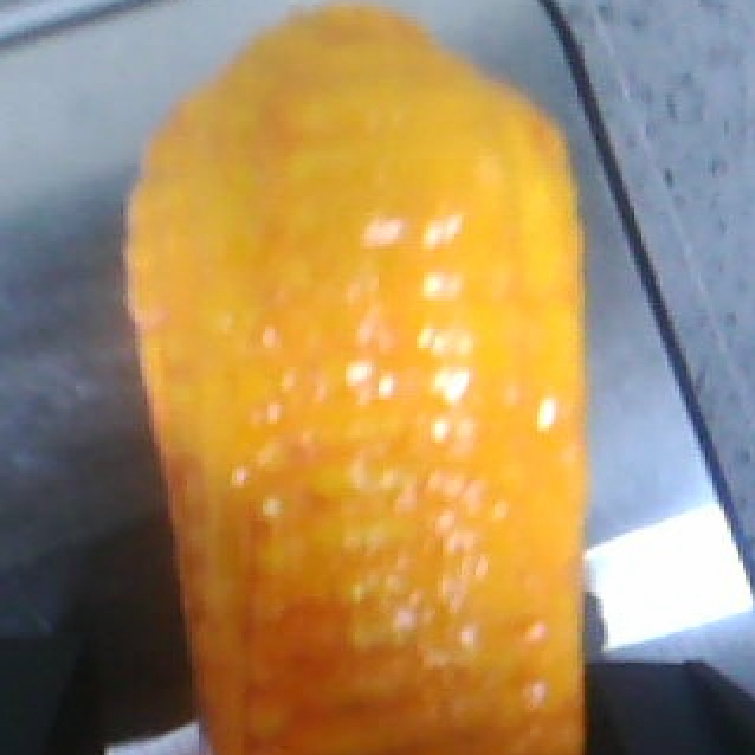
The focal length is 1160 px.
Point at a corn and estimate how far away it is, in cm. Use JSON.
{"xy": [353, 256], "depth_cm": 9.0}
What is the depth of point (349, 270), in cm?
9.0
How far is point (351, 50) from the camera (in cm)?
9.6
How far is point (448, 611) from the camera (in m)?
0.095
